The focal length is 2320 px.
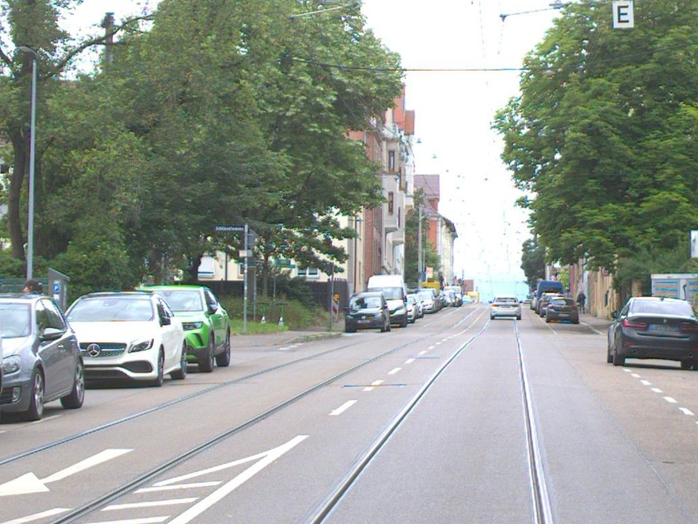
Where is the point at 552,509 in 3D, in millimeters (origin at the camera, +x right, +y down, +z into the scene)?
(1367, 1647, 15529)

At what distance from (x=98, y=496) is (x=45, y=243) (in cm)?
5817

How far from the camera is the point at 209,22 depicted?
6760cm

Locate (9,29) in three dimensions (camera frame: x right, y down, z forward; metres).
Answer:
(-10.42, -7.08, 71.73)

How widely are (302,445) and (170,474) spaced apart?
2844 mm

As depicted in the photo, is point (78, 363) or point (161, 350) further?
point (161, 350)

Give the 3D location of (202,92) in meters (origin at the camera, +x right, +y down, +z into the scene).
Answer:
(-4.55, -5.21, 72.04)

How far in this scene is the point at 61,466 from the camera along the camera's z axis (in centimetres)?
1916

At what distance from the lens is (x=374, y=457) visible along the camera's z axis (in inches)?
787

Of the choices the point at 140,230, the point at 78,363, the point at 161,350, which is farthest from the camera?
the point at 140,230

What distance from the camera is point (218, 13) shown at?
238 feet

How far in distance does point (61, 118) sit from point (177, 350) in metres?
39.4

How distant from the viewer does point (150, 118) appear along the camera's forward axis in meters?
71.2

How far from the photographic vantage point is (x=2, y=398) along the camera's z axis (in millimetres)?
23587

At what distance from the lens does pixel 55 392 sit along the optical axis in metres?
26.7

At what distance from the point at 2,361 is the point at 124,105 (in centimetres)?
4403

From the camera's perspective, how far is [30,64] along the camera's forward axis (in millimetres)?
67979

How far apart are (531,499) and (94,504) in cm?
304

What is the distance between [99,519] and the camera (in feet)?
48.9

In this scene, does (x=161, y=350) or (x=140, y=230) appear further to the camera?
(x=140, y=230)

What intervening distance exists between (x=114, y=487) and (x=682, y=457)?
6.22 metres

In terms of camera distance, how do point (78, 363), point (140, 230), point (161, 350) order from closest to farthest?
point (78, 363) → point (161, 350) → point (140, 230)
